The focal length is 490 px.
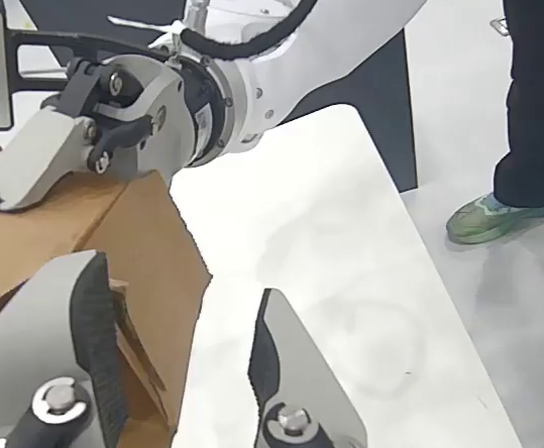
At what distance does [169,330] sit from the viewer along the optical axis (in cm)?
20.5

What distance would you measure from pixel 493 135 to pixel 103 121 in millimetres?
1569

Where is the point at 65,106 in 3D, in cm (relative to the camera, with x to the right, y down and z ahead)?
(-8.1, -4.7, 18.7)

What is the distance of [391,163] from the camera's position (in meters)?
1.456

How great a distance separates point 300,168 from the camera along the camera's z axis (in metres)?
0.610

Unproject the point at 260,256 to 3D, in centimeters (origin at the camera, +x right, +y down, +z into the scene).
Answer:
(-1.1, 3.5, 52.8)

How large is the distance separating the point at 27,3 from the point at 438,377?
1029 millimetres

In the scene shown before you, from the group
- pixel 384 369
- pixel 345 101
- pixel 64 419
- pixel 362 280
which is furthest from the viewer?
pixel 345 101

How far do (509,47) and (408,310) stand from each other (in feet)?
5.570

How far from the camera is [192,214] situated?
2.003 feet

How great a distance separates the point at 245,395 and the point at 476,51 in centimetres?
180.2

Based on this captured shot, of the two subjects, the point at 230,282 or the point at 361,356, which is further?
the point at 230,282

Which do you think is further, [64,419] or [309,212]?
[309,212]

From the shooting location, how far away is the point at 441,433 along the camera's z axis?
1.174 feet

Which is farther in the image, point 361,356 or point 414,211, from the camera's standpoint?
point 414,211

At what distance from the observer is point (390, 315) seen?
1.438 feet

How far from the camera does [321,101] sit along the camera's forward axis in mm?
1276

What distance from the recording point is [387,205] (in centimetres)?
53.0

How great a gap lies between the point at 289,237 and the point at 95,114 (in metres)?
0.353

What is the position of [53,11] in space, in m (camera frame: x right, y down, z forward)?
(-0.443, -0.440, 0.990)

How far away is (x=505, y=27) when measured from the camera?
1.952 meters

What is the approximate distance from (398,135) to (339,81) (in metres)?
0.246

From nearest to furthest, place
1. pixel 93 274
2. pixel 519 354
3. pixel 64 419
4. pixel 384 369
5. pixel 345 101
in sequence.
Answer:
pixel 64 419 → pixel 93 274 → pixel 384 369 → pixel 519 354 → pixel 345 101
